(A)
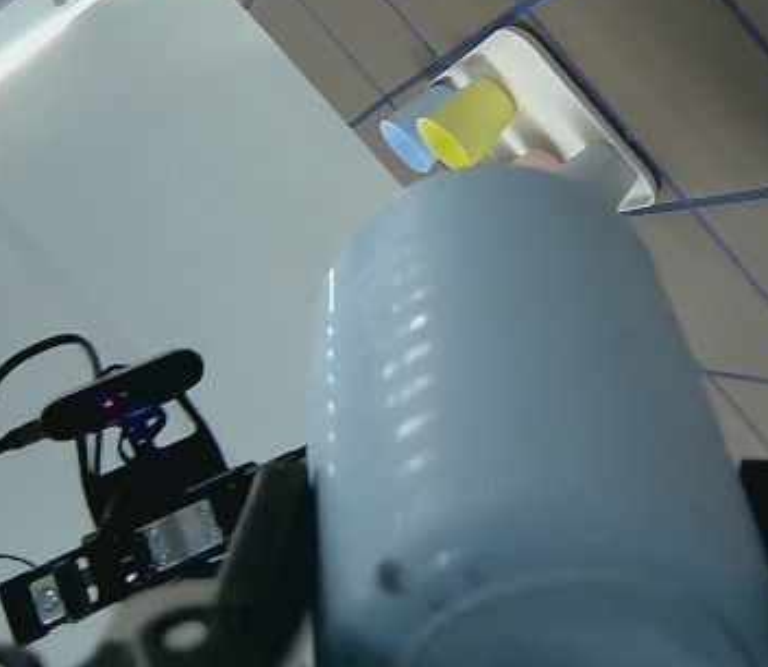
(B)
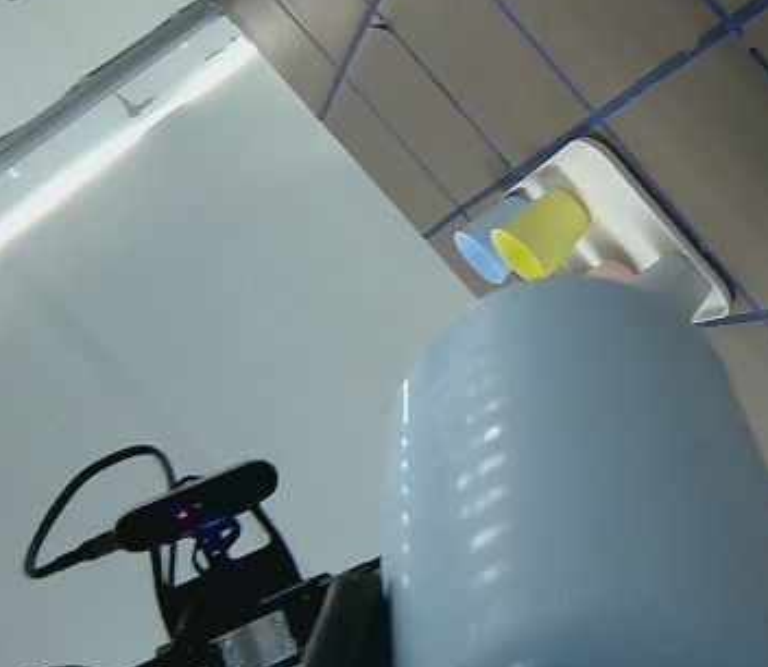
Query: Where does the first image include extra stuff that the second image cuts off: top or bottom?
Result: bottom
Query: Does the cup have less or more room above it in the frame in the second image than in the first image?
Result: more
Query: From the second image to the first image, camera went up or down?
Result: down
